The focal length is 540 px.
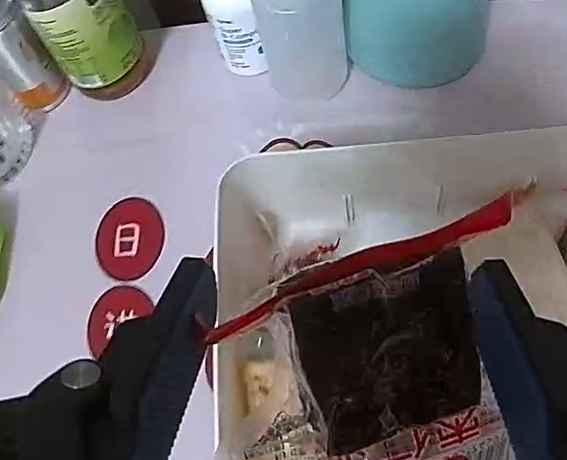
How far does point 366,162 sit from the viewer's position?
30.1 cm

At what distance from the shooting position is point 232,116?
413mm

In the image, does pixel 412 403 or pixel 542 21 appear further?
pixel 542 21

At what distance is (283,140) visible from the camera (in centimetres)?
39.9

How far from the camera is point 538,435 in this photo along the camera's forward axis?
0.07m

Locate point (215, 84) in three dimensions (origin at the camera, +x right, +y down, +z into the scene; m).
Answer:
(-0.056, -0.116, 0.428)

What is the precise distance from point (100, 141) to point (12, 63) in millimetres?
99

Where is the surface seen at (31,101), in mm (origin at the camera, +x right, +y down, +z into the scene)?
(-224, -103, 433)

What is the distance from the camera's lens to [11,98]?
423 millimetres

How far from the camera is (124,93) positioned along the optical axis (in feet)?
1.43

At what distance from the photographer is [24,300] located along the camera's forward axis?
379 millimetres

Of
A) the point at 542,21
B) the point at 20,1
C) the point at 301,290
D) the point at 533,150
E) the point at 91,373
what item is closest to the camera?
the point at 91,373

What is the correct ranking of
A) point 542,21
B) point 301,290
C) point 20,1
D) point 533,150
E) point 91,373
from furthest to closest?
point 542,21, point 20,1, point 533,150, point 301,290, point 91,373

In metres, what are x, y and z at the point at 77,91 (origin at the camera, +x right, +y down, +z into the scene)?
(-0.186, -0.117, 0.450)

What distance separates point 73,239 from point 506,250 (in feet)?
0.99

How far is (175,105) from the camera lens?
42.6 centimetres

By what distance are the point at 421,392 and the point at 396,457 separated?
0.02 metres

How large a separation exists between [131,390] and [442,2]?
1.039ft

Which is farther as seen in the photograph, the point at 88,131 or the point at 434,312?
the point at 88,131

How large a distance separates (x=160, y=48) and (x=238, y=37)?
107 millimetres

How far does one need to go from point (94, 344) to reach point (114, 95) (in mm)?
204

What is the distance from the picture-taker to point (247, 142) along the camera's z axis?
0.40 meters
